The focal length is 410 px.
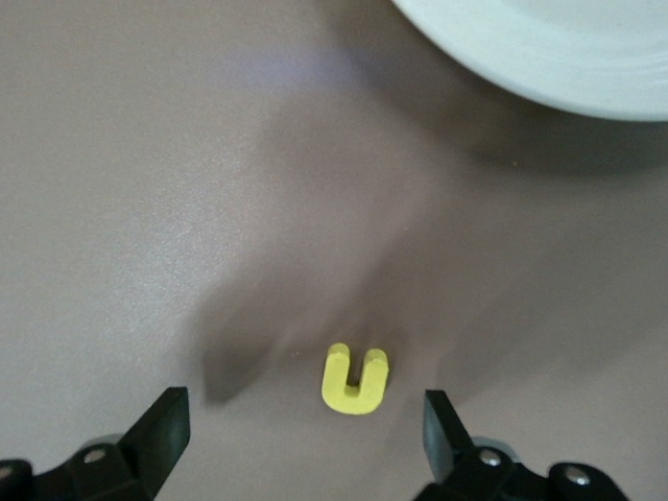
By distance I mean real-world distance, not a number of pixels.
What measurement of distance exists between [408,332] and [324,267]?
41 mm

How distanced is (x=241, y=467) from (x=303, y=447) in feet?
0.091

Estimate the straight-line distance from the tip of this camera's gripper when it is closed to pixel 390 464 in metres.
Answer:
0.043

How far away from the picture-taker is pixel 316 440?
0.163 m

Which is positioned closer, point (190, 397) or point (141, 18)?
point (141, 18)

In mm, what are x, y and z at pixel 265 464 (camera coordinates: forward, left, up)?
(166, 29, -88)

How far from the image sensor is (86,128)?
0.466 ft

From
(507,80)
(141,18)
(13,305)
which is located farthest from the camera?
(13,305)

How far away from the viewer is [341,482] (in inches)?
6.54

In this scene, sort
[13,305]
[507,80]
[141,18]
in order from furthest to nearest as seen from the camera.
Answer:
[13,305] > [141,18] > [507,80]

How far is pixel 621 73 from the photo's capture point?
12.1cm

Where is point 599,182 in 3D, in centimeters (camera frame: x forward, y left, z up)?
(14.0, -9.2, 2.4)

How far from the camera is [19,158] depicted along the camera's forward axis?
145 millimetres

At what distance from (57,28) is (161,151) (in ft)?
0.171

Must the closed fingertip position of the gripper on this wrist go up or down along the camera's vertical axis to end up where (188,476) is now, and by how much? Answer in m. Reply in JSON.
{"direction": "down", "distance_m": 0.034}

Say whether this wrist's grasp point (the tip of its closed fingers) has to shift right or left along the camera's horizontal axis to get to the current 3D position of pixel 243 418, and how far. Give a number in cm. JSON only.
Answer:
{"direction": "left", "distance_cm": 2.7}

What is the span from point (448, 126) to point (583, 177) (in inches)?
2.01

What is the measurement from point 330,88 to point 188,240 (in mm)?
74

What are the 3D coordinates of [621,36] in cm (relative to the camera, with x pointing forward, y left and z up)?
(12.5, -8.9, 6.8)

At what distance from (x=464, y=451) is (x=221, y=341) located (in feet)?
0.308

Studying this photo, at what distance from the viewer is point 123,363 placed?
0.521ft

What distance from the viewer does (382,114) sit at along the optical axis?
0.138 meters

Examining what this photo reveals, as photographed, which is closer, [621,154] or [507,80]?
[507,80]

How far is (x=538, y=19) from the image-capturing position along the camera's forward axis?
0.125 m

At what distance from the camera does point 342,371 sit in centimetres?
14.9

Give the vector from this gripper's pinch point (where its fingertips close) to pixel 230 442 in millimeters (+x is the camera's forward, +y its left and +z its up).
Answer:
(0, 33, -18)
